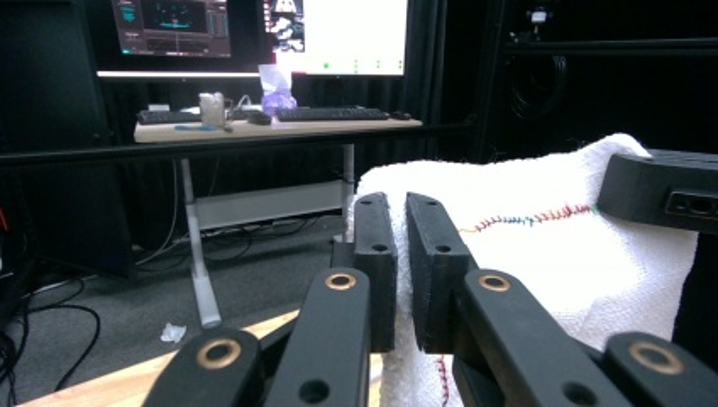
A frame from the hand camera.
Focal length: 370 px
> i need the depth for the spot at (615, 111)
1117 millimetres
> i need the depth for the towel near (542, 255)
113 millimetres
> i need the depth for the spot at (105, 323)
1397 millimetres
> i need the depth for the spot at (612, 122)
1131 millimetres
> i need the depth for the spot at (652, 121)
1029 millimetres
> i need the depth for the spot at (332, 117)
1393 millimetres
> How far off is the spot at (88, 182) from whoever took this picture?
1335 millimetres
